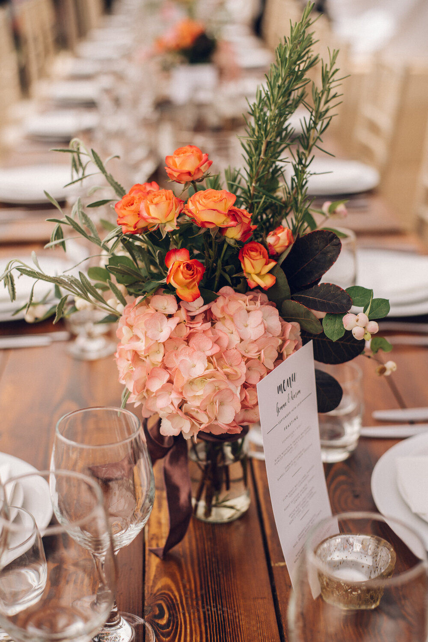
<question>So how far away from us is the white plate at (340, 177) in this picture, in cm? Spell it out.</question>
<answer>one hundred seventy-nine centimetres</answer>
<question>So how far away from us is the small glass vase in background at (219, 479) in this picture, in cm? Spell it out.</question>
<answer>eighty-eight centimetres</answer>
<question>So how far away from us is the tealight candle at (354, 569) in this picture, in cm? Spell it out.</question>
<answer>seventy-five centimetres</answer>
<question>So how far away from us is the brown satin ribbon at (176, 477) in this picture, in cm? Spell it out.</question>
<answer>eighty-four centimetres</answer>
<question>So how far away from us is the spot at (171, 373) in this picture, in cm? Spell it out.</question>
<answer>seventy-six centimetres</answer>
